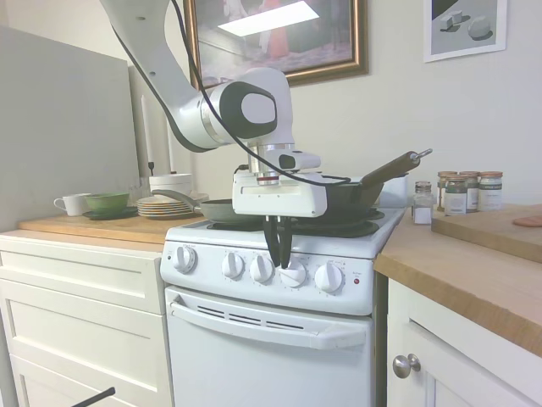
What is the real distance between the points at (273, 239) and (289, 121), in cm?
21.3
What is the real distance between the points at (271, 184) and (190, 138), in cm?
15.8
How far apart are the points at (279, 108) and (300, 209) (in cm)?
17.2
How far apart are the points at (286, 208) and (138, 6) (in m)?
0.356
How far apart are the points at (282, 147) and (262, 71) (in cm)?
12.7
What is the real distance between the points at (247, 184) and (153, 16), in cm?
30.5
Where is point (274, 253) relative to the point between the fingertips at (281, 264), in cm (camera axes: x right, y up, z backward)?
-1.3, 2.2, 0.8
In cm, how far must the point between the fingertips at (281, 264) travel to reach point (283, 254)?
2.7
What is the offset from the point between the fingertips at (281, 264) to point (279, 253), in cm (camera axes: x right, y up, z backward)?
-0.5, 2.3, 1.5
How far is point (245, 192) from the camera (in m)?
0.647
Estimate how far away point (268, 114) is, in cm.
52.4
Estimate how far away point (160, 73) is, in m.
0.525
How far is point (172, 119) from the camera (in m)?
0.568
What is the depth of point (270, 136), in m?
0.562
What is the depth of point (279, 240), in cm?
61.2
